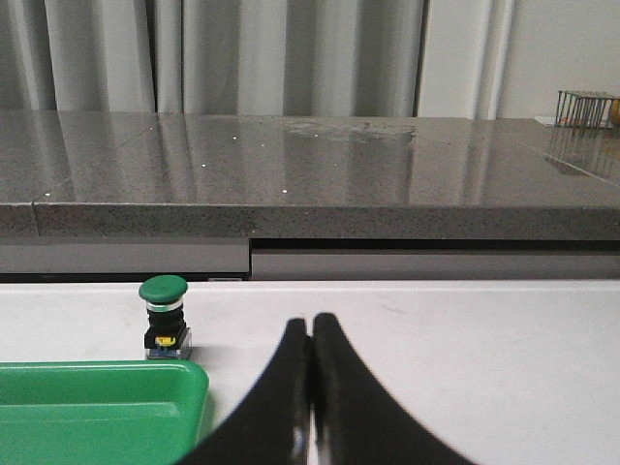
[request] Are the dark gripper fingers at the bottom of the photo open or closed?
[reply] Closed, or nearly so
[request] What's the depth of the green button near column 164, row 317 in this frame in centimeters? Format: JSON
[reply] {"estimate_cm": 39.0}
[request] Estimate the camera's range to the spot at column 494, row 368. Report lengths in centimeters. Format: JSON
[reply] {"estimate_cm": 42.9}
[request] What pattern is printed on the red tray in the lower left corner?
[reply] The tray in the lower left corner is green, not red, and it has no visible printed pattern.
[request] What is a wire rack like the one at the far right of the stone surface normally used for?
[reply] It is normally used for holding or organizing items.
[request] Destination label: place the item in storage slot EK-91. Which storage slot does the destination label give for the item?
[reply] Slot EK-91
